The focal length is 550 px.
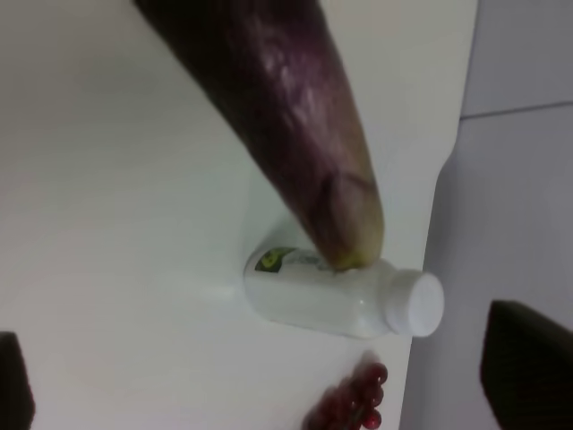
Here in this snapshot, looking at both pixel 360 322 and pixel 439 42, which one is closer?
pixel 360 322

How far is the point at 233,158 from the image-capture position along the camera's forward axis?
417 millimetres

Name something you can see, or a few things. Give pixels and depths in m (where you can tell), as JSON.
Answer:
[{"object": "bottle", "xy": [341, 300], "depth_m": 0.348}, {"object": "eggplant", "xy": [287, 116]}]

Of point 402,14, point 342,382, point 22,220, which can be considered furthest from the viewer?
point 402,14

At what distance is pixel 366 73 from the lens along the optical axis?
0.531m

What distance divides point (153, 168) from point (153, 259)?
61mm

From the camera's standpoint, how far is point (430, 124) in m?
0.615

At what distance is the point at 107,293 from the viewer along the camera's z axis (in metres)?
0.348

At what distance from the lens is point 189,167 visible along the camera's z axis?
390 mm

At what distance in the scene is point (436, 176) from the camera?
62.5cm

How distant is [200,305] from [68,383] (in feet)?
0.329

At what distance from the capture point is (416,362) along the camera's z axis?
23.40 inches

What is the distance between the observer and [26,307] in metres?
0.315

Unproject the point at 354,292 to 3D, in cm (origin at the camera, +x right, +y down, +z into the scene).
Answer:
(3.9, 4.1, 34.4)

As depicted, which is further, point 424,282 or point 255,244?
point 255,244

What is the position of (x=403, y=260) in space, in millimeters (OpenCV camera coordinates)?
(117, 36, 579)

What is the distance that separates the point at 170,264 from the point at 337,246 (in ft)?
0.831

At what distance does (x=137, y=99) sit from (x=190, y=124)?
4.2cm
